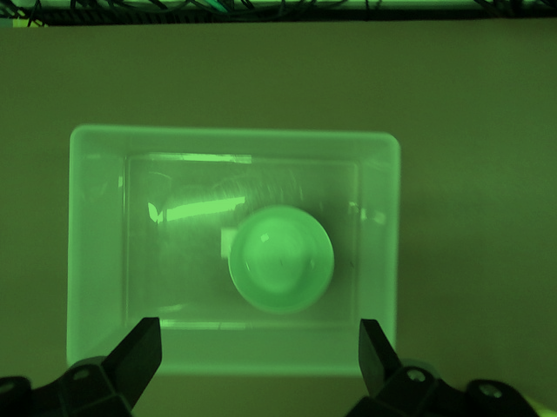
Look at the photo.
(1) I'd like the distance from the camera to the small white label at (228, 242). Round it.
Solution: 42 cm
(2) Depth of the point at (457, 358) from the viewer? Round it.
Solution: 43 cm
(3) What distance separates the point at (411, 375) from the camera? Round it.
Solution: 10 cm
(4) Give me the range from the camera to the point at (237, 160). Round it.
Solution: 42 cm
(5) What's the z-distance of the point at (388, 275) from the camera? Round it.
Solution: 34 cm
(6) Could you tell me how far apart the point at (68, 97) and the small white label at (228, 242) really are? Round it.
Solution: 27 cm
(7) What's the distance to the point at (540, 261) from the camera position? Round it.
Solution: 44 cm
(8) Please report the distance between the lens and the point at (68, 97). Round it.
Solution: 42 cm
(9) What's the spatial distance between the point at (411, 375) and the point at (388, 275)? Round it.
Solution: 24 cm
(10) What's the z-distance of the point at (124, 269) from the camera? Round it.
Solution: 42 cm
